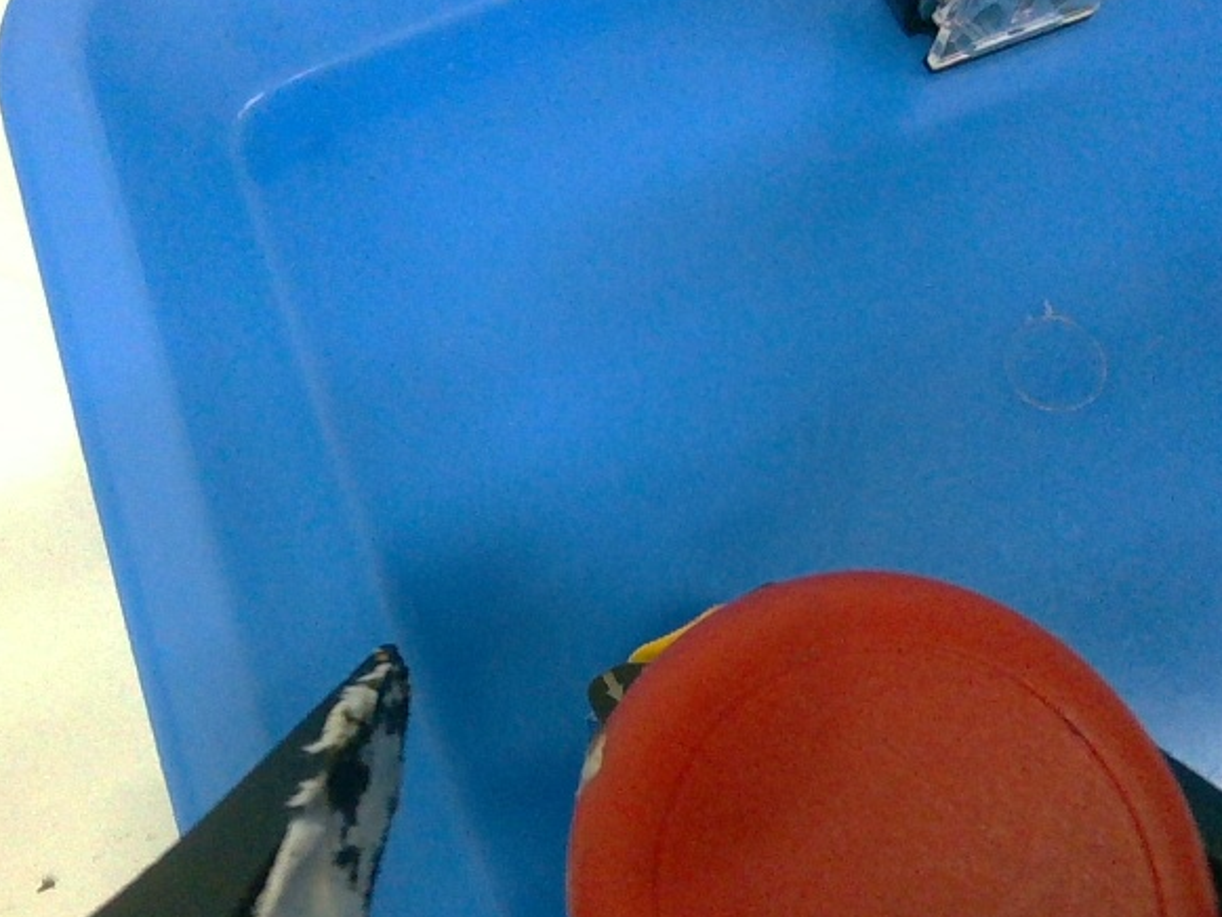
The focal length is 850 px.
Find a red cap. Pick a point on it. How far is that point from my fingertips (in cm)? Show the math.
Where the fingertips would meet: pixel (688, 665), depth ~ 10.0 cm
Red cap: pixel (888, 777), depth ~ 5.4 cm
Forward = object depth - fingertip depth = 5.4 - 10.0 = -4.6 cm
Right of the fingertips ~ 0.9 cm
Down from the fingertips ~ -0.3 cm
Total distance = sqrt(forward**2 + right**2 + down**2) = sqrt((-4.6)**2 + 0.9**2 + (-0.3)**2) = 4.7 cm
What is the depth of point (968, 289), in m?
0.139
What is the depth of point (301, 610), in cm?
11.4
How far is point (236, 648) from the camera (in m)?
0.102
